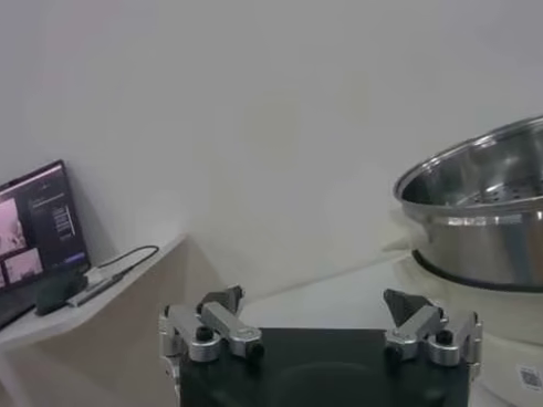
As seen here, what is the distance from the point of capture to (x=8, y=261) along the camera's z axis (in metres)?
0.90

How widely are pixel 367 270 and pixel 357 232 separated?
79 millimetres

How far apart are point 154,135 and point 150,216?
0.18 metres

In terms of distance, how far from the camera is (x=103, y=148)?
0.84 m

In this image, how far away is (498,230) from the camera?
9.76 inches

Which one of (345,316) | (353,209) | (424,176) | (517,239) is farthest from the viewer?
(353,209)

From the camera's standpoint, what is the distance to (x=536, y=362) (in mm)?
282

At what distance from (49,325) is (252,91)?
0.52 metres

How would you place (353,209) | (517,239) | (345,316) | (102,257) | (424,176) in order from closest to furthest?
1. (517,239)
2. (424,176)
3. (345,316)
4. (353,209)
5. (102,257)

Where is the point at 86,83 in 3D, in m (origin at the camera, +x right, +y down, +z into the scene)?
(-0.399, -0.260, 0.821)

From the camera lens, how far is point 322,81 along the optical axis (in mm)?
693

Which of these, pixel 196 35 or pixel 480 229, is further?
pixel 196 35

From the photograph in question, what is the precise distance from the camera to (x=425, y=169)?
44.8 centimetres

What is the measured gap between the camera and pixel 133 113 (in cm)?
80.7

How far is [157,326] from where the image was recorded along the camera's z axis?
0.91m

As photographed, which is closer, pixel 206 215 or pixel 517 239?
pixel 517 239

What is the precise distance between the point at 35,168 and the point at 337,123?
718 millimetres

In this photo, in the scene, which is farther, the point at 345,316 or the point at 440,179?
the point at 345,316

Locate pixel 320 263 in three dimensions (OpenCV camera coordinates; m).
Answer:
(0.105, 0.128, 0.771)

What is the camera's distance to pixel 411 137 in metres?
0.67

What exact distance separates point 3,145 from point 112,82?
1.105 feet

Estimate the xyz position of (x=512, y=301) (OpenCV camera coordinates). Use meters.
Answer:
(0.189, 0.076, 0.268)

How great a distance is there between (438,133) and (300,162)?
26.9 cm
